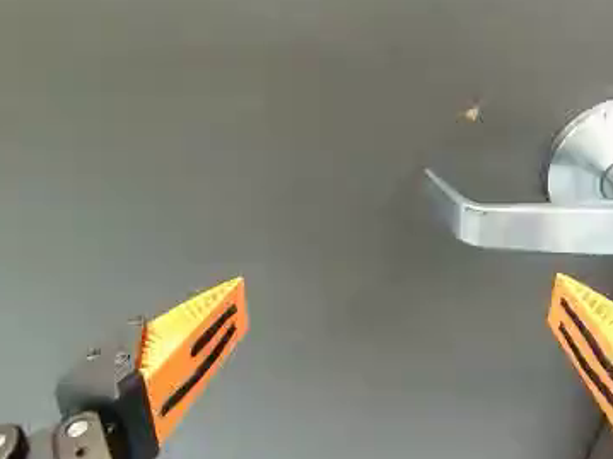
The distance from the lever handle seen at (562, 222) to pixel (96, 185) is 28.8 centimetres.
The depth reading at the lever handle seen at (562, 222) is 17.2 centimetres.
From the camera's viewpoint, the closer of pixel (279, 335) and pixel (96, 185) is pixel (96, 185).
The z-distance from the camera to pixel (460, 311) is 29.9 centimetres.
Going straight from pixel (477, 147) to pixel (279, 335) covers 21.8 centimetres.
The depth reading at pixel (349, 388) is 37.1 centimetres.
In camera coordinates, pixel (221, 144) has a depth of 26.3 centimetres.
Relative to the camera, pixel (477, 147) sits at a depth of 22.6 centimetres.
